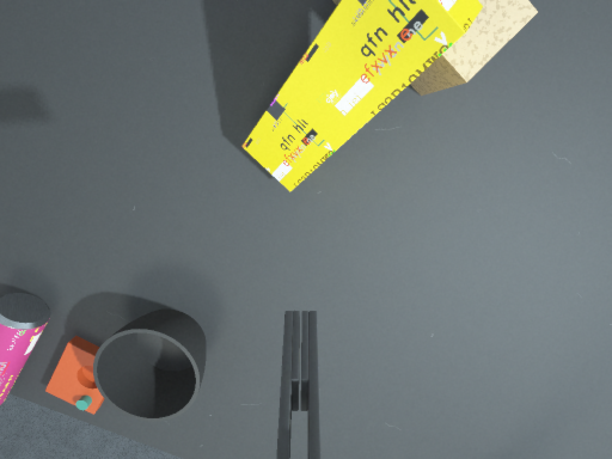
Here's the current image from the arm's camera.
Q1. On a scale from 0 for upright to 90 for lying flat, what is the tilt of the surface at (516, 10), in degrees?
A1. 90

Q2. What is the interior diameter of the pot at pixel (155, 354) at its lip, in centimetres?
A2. 9.7

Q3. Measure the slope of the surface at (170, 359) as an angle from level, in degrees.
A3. 0

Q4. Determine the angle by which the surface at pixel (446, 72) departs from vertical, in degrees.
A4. 0

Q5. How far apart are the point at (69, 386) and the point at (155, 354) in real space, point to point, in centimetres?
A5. 10.5

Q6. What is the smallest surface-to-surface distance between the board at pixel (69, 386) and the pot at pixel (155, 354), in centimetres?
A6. 1.5

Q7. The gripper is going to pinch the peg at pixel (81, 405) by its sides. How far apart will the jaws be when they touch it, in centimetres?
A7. 1.4

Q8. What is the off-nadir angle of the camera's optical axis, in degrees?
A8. 15

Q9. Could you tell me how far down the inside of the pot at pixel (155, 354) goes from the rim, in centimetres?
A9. 6.1

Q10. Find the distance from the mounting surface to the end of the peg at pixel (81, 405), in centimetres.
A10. 0.9

